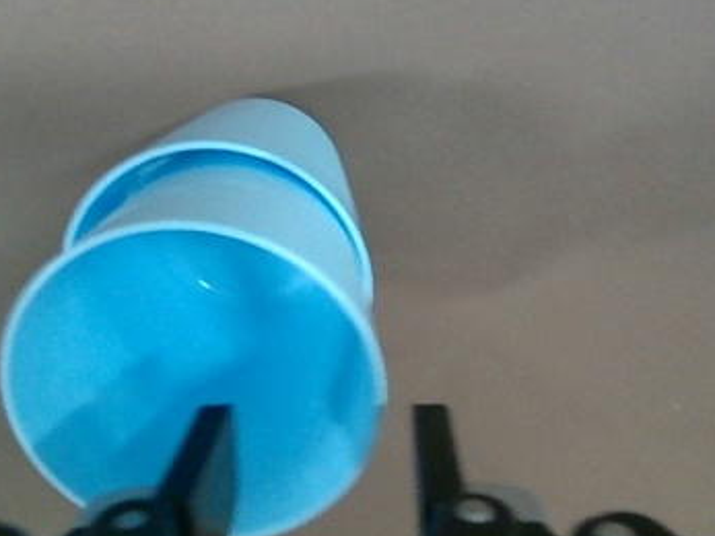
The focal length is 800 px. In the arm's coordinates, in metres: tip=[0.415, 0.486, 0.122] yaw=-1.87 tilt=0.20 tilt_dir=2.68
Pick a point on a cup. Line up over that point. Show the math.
Cup: at (209, 281)
Spot straight below the gripper: (337, 330)
Error right in the image ~ -0.044 m
Error up in the image ~ -0.008 m, after correcting for the viewing angle (in raw pixels, the point is above the landing spot)
Image right, in the arm's axes = (cos(yaw), sin(yaw)) = (cos(-1.87), sin(-1.87)) = (-0.295, -0.956)
Image up, in the arm's axes = (-sin(yaw), cos(yaw)) = (0.956, -0.295)
Move = error right * image right + error up * image up = -0.044 * (-0.295, -0.956) + (-0.008) * (0.956, -0.295) = (0.005, 0.044) m
New position = tip + move = (0.415, 0.486) + (0.005, 0.044) = (0.420, 0.530) m
Length of the move = sqrt(0.005**2 + 0.044**2) = 0.044 m
Lined up to begin with (within 0.02 m)? 0.044 >= 0.02, so no
